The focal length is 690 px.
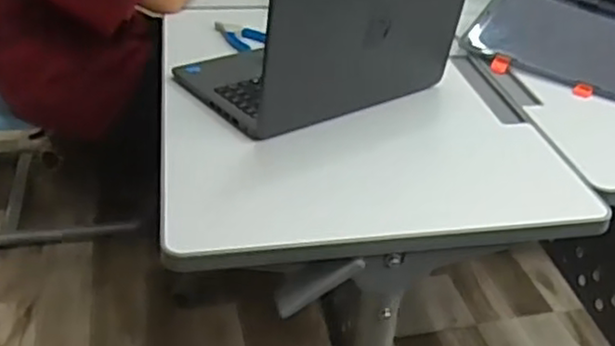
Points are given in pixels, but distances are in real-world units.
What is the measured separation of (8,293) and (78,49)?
23.48 inches

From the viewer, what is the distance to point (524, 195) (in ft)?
2.64

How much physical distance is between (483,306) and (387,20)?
0.84 meters

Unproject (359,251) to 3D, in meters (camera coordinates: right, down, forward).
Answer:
(0.057, 0.086, 0.757)

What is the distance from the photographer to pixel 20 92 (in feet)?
4.69

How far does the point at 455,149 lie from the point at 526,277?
2.383 feet

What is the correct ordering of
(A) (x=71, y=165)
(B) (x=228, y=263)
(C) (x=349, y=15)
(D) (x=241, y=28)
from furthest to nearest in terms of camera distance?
(A) (x=71, y=165)
(D) (x=241, y=28)
(C) (x=349, y=15)
(B) (x=228, y=263)

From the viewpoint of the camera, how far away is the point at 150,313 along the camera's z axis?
4.803ft

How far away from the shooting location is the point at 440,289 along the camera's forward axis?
4.956ft

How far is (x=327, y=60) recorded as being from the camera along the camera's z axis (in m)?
0.85

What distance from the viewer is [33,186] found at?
1911 millimetres

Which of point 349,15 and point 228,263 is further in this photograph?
point 349,15

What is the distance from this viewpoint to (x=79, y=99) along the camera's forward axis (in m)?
1.40

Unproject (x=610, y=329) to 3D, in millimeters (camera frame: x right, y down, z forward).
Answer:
(552, 285, 1220)

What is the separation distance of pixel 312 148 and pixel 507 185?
0.24 meters

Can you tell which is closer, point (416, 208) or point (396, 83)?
point (416, 208)

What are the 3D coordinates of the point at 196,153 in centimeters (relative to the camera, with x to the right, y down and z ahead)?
(-12.7, -2.2, 81.7)

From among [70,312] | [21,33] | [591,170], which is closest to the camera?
[591,170]

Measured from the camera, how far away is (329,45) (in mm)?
835

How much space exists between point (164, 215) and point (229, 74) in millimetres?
325

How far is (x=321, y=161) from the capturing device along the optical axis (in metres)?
0.84

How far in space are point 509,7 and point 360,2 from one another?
46.8 centimetres

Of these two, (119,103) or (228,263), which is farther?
(119,103)
